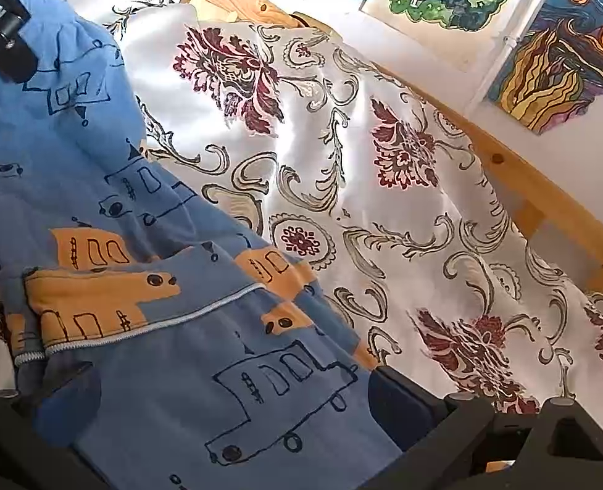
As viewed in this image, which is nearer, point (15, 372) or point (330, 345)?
point (15, 372)

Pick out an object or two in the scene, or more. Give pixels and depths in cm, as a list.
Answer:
- bedspread [415,204]: 52.0 cm

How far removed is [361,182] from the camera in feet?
1.708

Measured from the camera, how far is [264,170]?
406 millimetres

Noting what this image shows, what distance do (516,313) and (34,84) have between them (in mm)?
481

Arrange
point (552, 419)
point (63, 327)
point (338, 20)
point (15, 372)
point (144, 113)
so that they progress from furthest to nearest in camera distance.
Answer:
point (338, 20) → point (144, 113) → point (63, 327) → point (15, 372) → point (552, 419)

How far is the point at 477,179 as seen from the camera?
24.37 inches

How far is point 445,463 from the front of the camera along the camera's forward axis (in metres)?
0.067

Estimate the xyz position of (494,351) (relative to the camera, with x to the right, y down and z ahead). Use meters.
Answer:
(0.202, 0.107, 0.441)

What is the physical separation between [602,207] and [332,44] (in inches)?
22.90

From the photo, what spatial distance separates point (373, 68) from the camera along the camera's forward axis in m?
0.690

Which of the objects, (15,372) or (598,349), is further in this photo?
(598,349)

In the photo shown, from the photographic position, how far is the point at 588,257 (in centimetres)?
71.6

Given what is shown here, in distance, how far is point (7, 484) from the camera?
0.049m

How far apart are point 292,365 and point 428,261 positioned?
32.2 cm

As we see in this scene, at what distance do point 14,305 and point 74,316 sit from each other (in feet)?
0.077

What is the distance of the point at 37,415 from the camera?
0.079 m

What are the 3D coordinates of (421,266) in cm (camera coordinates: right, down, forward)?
(13.0, 2.3, 48.6)
